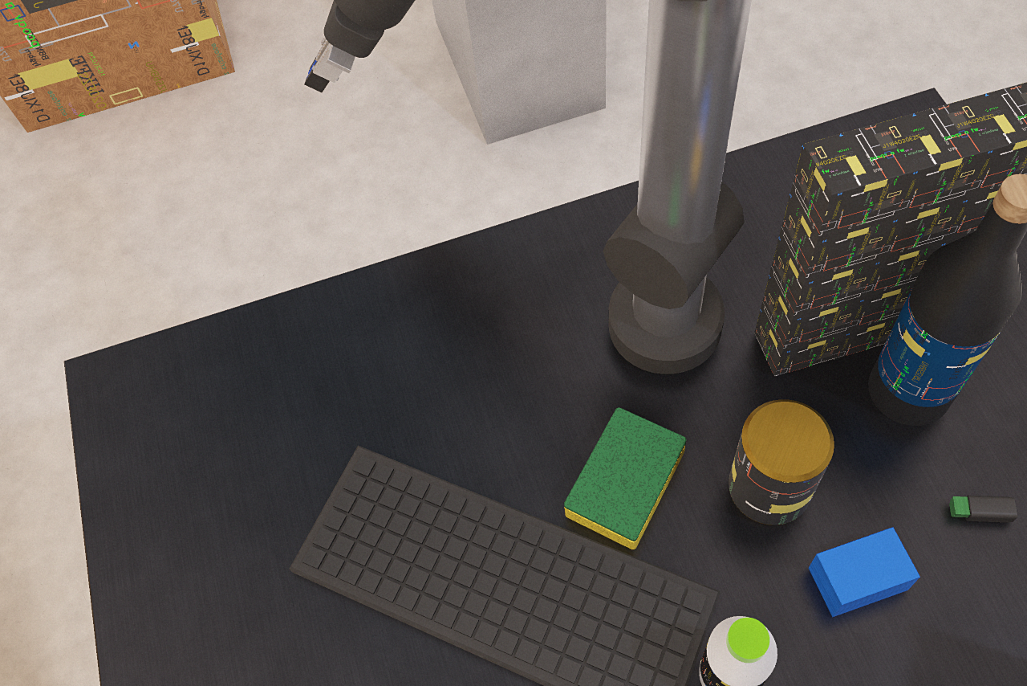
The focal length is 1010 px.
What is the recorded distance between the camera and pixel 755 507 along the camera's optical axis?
2.875ft

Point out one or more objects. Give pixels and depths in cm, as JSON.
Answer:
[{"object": "block", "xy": [863, 572], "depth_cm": 83.5}, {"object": "can", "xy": [780, 461], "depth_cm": 81.5}]

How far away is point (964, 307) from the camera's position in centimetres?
77.2

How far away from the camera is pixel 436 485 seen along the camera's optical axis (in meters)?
0.931

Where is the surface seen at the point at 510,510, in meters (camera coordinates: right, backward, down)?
(-0.003, -0.913, 0.151)

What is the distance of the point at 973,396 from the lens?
37.32 inches

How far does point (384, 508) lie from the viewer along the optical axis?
0.924 metres

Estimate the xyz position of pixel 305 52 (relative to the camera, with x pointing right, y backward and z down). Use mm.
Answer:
(-504, -2442, -702)

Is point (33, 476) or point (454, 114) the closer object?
point (33, 476)

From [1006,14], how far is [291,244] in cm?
170.8

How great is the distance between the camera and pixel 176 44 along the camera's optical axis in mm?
2307

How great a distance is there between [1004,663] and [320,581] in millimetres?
581

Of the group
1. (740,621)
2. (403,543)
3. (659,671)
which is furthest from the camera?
(403,543)

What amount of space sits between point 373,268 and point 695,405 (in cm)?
36.7

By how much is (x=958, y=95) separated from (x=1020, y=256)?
136.6cm

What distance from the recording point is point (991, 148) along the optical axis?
0.737 metres

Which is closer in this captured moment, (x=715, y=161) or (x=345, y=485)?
(x=715, y=161)

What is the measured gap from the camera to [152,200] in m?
2.251
